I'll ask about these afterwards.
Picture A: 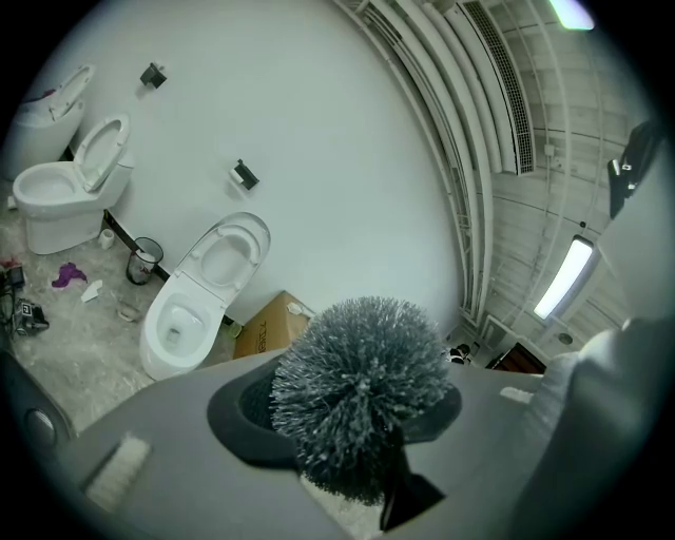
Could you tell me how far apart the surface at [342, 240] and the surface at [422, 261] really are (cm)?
108 centimetres
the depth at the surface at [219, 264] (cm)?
80 centimetres
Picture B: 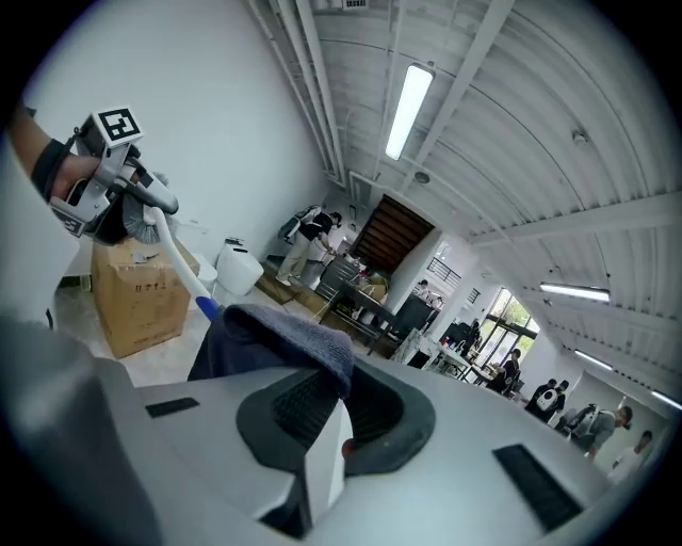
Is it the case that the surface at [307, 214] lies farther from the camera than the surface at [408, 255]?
no
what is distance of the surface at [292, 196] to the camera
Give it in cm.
269 centimetres
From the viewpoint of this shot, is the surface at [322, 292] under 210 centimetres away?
no
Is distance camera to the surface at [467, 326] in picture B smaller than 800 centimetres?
yes
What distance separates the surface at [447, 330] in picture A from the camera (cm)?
314 centimetres
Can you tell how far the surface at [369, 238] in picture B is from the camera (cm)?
429 centimetres
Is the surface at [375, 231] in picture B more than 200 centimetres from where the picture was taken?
yes
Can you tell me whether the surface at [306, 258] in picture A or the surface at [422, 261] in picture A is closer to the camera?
the surface at [306, 258] in picture A
